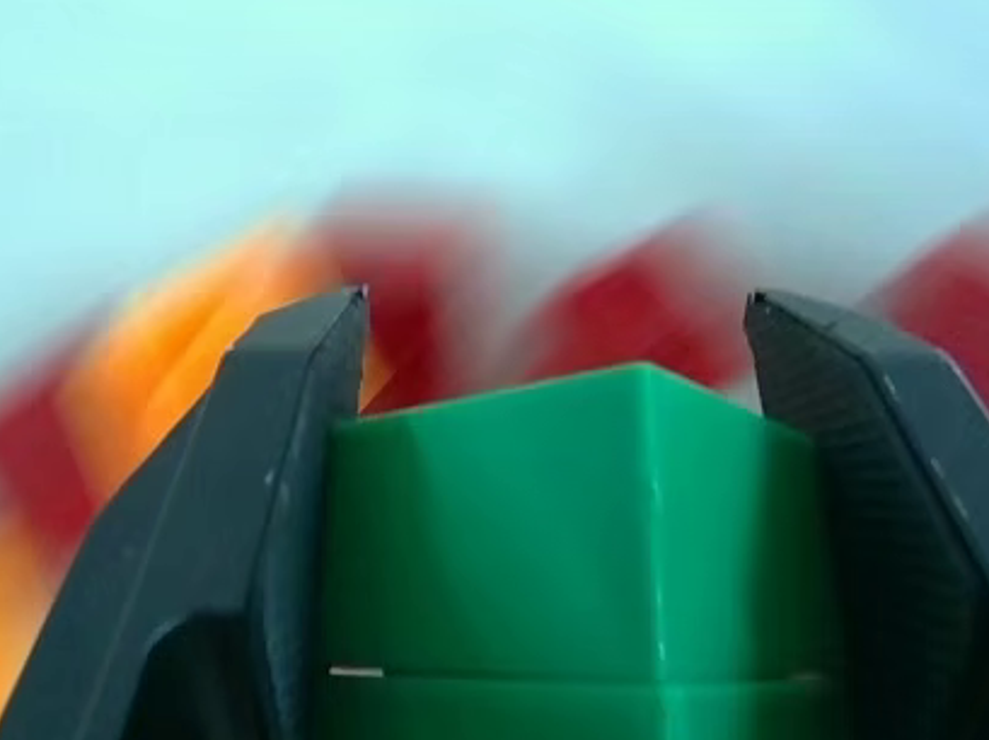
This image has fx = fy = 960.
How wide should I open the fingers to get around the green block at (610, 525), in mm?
20 millimeters.

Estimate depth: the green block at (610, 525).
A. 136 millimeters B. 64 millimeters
B.

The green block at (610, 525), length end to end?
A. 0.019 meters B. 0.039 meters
B.

